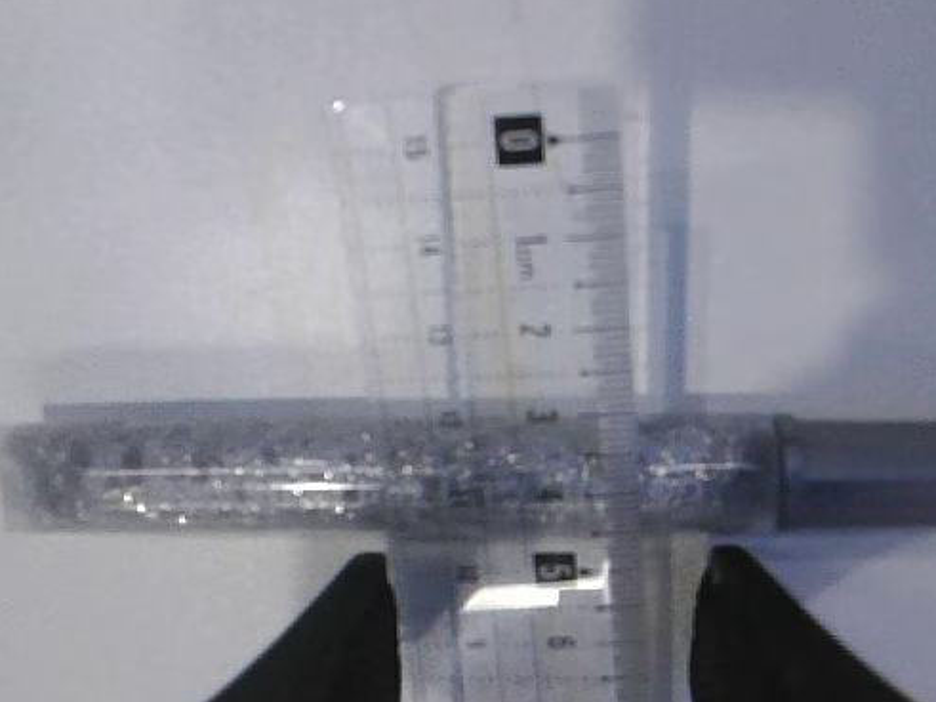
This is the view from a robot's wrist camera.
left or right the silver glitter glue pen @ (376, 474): Left
